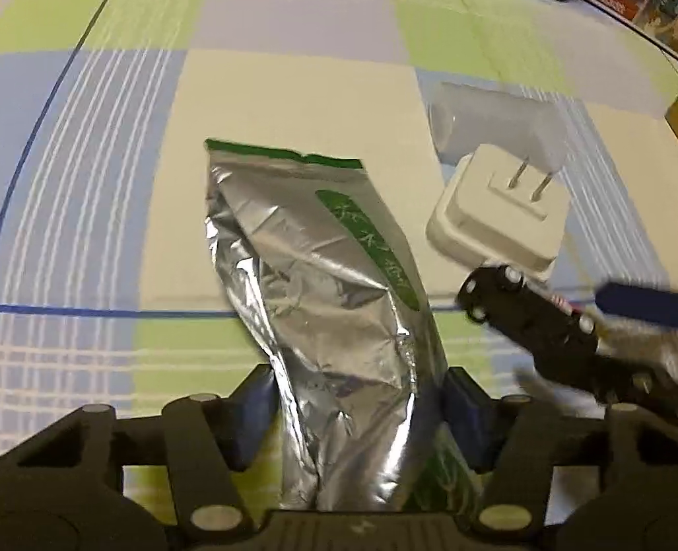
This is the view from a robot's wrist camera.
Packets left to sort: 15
Q1. please estimate depth for point x=537, y=150
Roughly is fine.
A1. Approximately 285 millimeters

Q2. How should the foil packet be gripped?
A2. Close the jaws gently on its sides so it isn't crushed or torn.

Q3. Checking: how far is the white plug adapter seen at x=497, y=212 from my camera right now? Roughly is fine.
A3. Approximately 214 millimeters

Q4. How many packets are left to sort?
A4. There are 15 packets left to sort.

Q5. Could you estimate how far the checked tablecloth seen at x=65, y=182 is from the camera? Roughly is fine.
A5. Approximately 204 millimeters

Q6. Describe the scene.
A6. A black gripper is reaching around a crumpled silver packet on a table with a checked cloth. Nearby are a white plug adapter and a pale, translucent cylinder lying on its side. Another dark mechanical part reaches in from the right.

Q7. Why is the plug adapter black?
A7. The plug adapter is actually white, not black.

